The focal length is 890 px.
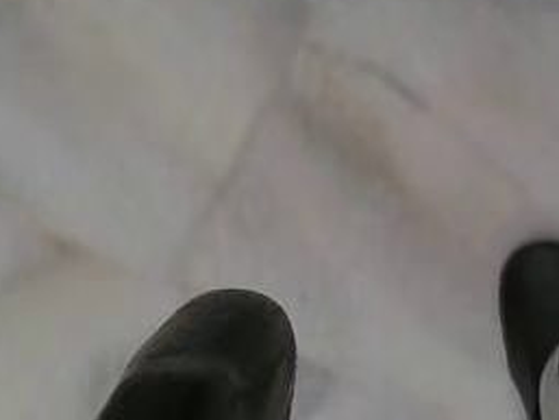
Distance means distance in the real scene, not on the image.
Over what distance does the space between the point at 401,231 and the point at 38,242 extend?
269 millimetres

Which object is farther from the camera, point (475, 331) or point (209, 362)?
point (475, 331)

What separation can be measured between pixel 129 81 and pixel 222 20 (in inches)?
3.20

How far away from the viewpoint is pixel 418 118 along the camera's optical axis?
62.7 centimetres

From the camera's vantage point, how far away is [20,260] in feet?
2.295

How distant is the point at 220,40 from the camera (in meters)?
0.655

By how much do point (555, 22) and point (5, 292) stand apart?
449 millimetres

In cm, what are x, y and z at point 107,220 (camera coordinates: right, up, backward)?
(-12.2, -0.9, -68.3)

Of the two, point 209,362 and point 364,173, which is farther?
point 364,173

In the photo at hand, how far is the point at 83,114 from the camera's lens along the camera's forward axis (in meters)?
0.681

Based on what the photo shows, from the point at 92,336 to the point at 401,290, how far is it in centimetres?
23.3

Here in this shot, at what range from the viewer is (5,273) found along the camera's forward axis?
0.703 meters

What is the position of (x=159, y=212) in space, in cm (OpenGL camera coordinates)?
(-8.4, -0.2, -67.3)

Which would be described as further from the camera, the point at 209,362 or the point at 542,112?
the point at 542,112

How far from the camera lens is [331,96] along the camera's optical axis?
25.18 inches

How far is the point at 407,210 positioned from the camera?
63.3cm

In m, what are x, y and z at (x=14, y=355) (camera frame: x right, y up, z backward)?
(-0.195, -0.110, -0.706)

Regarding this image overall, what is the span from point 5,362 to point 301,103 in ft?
0.975

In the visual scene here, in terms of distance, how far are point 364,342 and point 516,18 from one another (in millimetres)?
256

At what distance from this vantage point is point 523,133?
2.005ft

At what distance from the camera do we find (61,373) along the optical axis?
69.8 cm
